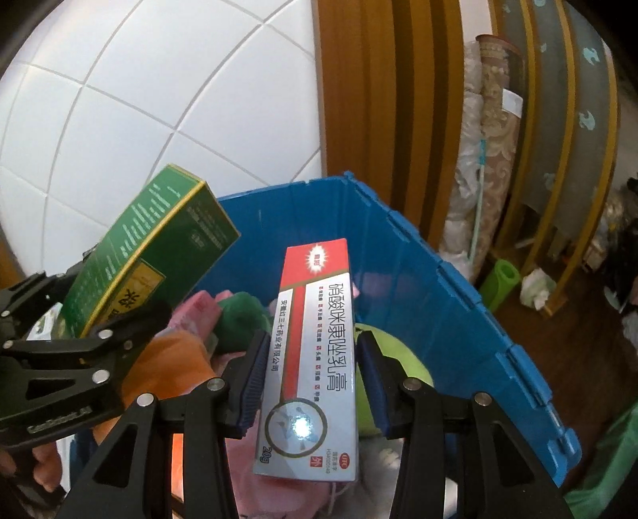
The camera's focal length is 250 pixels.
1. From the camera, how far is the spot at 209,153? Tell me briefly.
Looks like 0.630 m.
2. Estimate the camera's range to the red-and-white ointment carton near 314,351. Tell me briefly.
About 0.106 m from the camera.
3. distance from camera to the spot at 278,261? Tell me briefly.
It's 0.535 m away.
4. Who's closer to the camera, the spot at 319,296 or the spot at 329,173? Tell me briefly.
It looks like the spot at 319,296 is nearer.
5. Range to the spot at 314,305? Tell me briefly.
I'd estimate 0.122 m.
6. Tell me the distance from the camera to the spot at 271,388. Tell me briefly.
0.098 m or so.
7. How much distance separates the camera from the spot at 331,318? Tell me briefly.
Roughly 0.115 m from the viewpoint.
